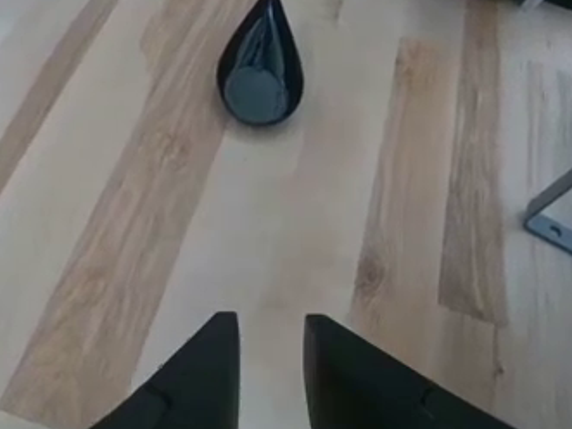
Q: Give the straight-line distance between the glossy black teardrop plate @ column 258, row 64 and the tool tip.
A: 24.4 cm
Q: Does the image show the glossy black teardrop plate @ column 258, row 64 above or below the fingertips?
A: above
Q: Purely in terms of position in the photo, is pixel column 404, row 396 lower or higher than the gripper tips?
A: lower
